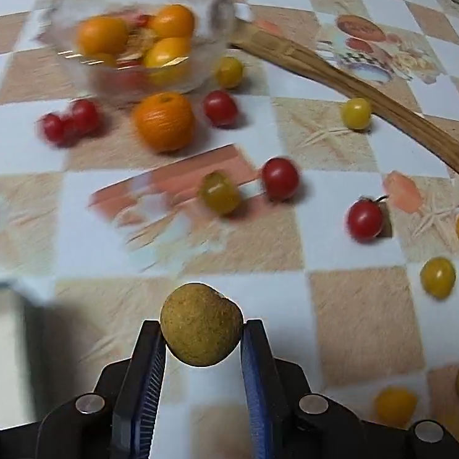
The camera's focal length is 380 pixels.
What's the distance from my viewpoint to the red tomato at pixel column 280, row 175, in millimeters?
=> 203 millimeters
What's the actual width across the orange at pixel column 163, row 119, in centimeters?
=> 3.2 centimeters
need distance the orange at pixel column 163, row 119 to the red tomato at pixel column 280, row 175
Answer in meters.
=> 0.071 meters
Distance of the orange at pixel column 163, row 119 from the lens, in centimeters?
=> 20.1 centimeters
